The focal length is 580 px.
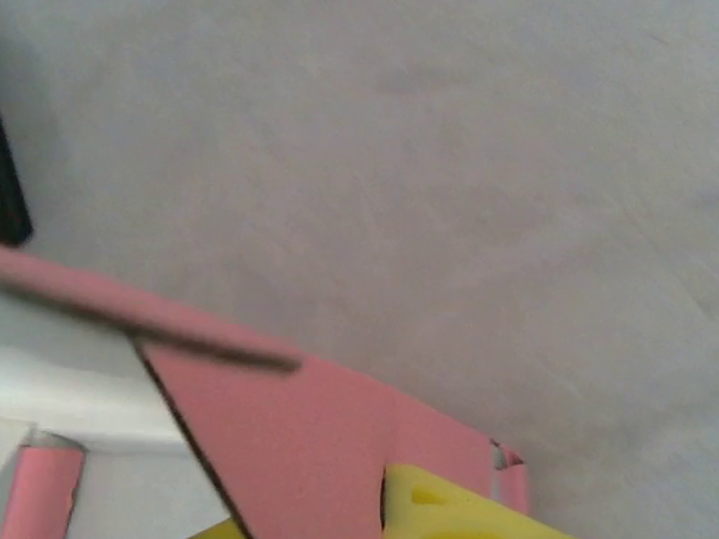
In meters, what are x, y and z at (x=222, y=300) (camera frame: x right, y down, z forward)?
(-0.058, 0.013, 0.245)

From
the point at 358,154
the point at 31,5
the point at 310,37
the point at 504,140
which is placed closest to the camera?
the point at 504,140

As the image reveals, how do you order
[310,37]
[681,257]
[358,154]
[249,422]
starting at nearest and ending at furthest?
[249,422] < [681,257] < [358,154] < [310,37]

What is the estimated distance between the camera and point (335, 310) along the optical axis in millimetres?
224

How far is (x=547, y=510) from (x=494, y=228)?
9.6 centimetres

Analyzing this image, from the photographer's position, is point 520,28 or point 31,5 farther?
point 31,5

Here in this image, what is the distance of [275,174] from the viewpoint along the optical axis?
0.814ft

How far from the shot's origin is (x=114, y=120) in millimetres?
293

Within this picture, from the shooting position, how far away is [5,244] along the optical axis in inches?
11.52

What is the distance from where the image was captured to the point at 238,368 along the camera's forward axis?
6.3 centimetres

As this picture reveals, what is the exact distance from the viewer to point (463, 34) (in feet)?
0.745

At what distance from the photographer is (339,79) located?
0.245 m

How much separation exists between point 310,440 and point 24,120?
32.6cm

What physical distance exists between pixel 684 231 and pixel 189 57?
231 millimetres

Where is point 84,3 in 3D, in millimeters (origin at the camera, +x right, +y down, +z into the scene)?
(-153, -148, 322)

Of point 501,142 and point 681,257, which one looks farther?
point 501,142

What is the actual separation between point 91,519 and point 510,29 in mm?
267

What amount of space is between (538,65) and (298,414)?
0.186 metres

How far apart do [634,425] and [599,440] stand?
0.038 ft

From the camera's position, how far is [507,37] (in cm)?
22.0

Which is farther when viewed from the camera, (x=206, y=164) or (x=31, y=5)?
(x=31, y=5)

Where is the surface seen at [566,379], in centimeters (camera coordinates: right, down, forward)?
(6.8, 3.6, 18.6)

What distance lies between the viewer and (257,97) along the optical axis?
10.26 inches
